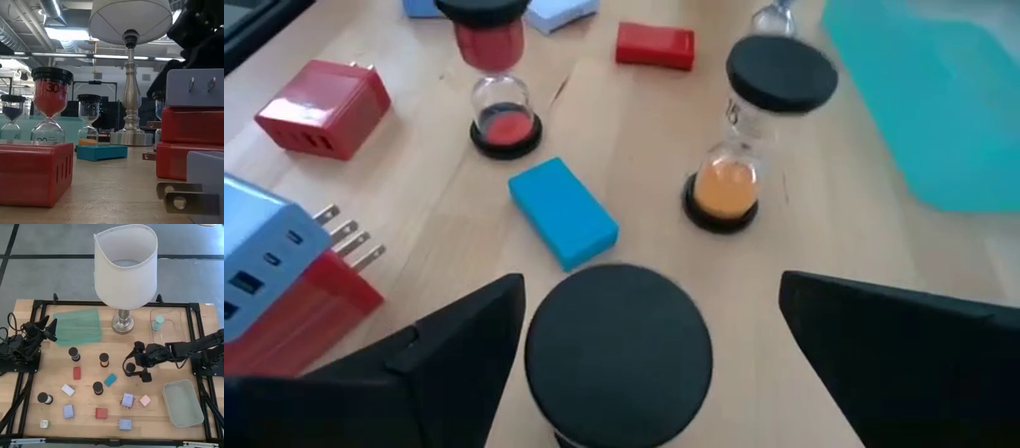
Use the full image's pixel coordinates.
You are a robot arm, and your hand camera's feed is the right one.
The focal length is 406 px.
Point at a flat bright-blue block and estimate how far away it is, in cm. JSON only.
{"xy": [562, 212], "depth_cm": 22.0}
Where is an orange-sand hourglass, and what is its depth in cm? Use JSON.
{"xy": [724, 191], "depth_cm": 22.7}
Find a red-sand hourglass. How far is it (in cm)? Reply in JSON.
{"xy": [504, 114], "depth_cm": 25.1}
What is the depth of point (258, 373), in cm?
16.2
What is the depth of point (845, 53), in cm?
34.1
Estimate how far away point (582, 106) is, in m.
0.292
